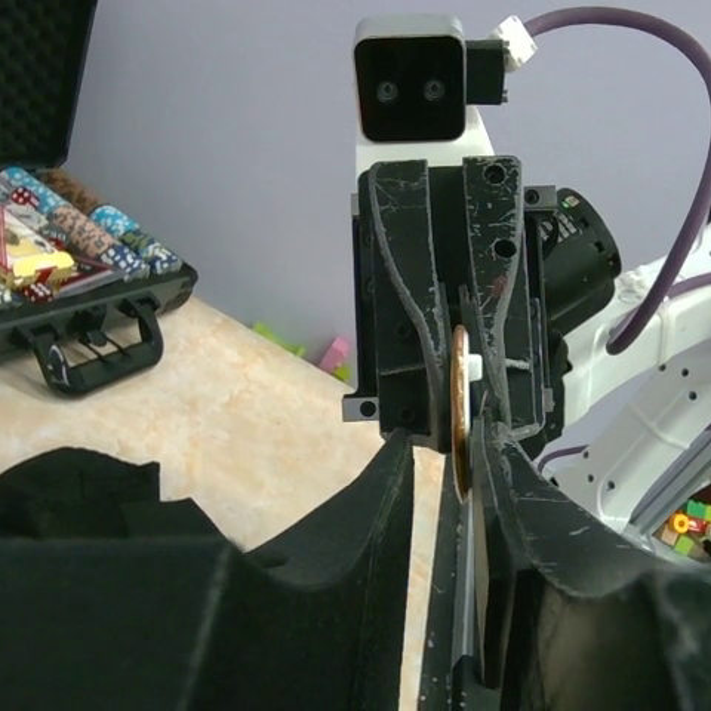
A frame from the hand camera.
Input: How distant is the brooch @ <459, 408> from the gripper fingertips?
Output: 8mm
